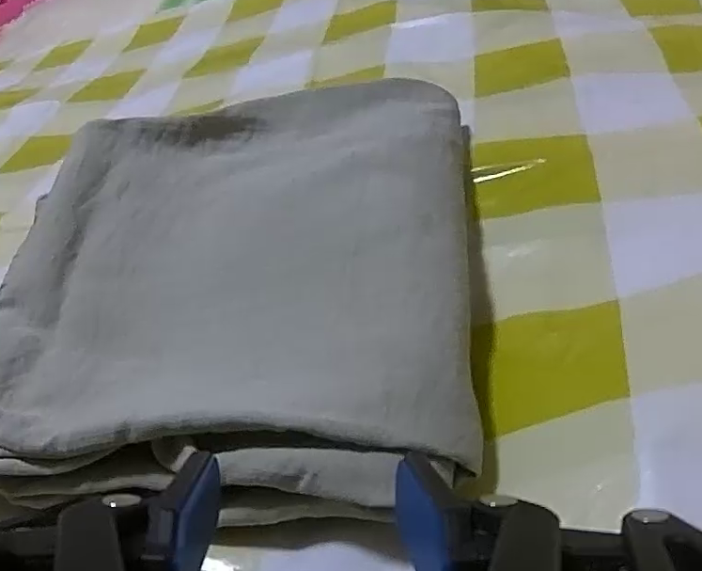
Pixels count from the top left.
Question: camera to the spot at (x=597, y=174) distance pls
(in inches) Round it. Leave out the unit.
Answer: 11

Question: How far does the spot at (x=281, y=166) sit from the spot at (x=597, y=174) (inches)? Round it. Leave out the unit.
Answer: 5

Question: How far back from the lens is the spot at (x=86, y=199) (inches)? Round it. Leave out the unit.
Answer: 12

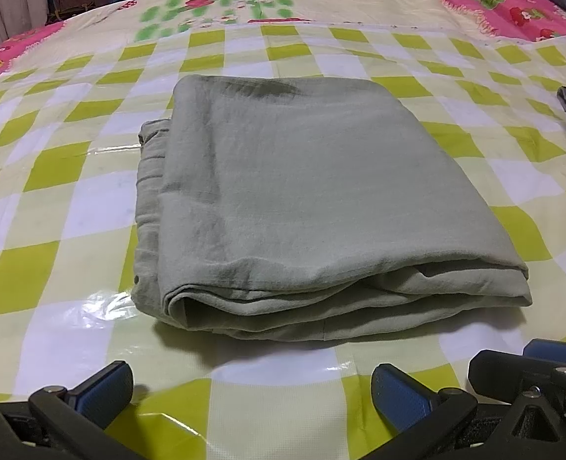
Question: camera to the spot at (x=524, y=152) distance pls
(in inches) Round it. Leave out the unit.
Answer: 11

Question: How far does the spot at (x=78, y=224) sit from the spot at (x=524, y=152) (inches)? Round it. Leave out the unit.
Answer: 15

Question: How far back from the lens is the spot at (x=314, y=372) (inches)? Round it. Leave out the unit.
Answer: 6

